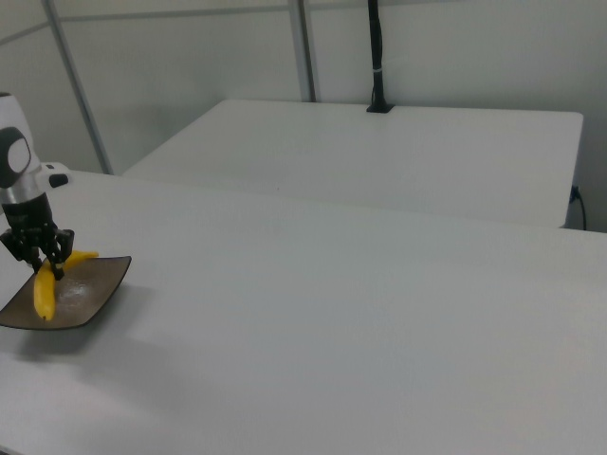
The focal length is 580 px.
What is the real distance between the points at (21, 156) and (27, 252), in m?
0.232
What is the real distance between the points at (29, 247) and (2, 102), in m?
0.282
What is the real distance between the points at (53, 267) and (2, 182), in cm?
25.3
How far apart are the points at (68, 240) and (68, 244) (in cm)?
1.1
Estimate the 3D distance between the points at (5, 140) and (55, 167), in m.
0.161
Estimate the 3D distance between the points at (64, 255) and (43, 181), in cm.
14.9
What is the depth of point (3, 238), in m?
1.064
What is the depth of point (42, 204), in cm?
102.3
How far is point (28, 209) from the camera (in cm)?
100.5
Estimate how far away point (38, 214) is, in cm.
101.9
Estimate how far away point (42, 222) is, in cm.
102.9
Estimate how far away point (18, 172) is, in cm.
90.2
